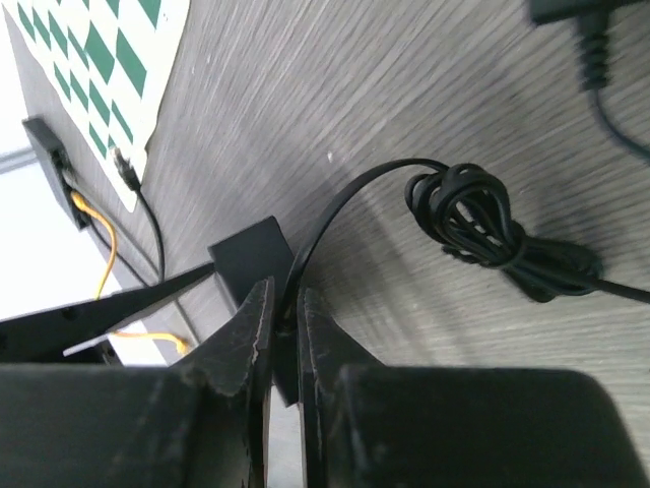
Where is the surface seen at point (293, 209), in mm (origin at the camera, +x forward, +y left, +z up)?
(229, 17, 18)

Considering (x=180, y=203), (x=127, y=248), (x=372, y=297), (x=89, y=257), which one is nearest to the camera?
(x=372, y=297)

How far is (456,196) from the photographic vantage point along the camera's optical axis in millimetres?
113

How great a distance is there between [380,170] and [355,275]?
6.9cm

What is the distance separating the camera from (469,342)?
0.178 meters

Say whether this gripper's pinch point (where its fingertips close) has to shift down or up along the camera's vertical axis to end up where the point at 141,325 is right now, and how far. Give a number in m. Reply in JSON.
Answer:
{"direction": "down", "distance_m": 0.134}

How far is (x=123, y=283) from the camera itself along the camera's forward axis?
75.1cm

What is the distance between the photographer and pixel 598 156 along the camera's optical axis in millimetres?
113

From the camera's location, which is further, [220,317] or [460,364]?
[220,317]

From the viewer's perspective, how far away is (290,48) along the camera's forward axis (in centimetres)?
17.4

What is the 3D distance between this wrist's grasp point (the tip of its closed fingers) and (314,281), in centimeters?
9.8

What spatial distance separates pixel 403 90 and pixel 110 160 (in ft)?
1.279

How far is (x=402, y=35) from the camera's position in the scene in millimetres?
136

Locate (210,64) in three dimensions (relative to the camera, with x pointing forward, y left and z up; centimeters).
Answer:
(22.3, 5.9, 9.3)

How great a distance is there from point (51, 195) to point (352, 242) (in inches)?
33.42

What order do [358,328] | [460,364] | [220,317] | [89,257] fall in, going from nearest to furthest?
1. [460,364]
2. [358,328]
3. [220,317]
4. [89,257]

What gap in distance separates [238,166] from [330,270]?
8.2cm

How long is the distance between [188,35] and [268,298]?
16.8 centimetres

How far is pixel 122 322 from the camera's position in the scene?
0.722ft

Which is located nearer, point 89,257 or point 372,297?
point 372,297

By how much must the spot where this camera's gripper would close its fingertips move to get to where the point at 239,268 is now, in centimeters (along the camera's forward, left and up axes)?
(1.3, 1.9, 0.8)

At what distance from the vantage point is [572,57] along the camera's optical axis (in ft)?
0.350

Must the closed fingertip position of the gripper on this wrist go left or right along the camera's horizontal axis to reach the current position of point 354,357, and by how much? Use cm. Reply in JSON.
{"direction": "right", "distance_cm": 1.9}

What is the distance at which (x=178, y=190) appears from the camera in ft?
1.113

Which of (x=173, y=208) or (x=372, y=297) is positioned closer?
(x=372, y=297)

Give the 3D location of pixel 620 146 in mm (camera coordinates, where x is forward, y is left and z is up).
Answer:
(109, -70, 23)

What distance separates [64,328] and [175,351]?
0.495m
